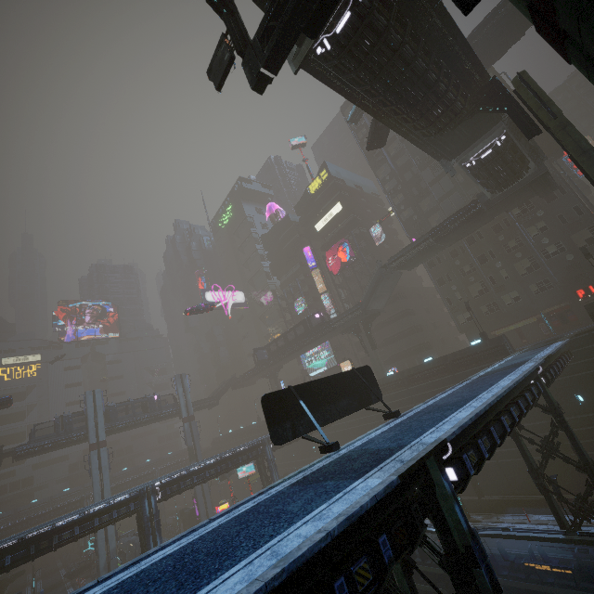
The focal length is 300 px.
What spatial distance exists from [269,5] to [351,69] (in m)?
6.41

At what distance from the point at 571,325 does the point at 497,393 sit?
32910 millimetres

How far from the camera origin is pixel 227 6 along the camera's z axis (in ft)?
39.1

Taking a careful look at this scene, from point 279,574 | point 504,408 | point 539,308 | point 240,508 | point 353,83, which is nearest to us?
point 279,574

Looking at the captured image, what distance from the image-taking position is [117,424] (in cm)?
4869

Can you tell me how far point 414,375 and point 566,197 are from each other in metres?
26.7

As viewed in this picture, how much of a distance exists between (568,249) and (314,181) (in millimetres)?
44364

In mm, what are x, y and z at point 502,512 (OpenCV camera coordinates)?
(18321, 19231, 26469)

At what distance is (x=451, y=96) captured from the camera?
18.2m

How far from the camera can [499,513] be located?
86.9 feet

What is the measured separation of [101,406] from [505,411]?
55.2m

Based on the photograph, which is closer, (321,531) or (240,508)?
(321,531)

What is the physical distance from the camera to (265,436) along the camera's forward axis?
38.1 meters

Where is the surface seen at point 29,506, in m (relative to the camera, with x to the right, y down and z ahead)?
(-59.28, 46.33, 65.75)

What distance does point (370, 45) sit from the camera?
13.9m

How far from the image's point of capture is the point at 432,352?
155 feet

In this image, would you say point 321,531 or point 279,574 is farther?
point 321,531

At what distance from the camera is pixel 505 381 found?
13438mm

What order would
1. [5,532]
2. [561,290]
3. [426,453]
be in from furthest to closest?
[5,532]
[561,290]
[426,453]

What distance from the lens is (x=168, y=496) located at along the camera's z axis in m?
28.8

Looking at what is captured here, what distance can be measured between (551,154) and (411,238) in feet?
58.3

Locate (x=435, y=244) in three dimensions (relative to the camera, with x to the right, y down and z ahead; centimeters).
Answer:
(1656, -626, 3544)

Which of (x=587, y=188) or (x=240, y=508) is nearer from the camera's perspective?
(x=240, y=508)
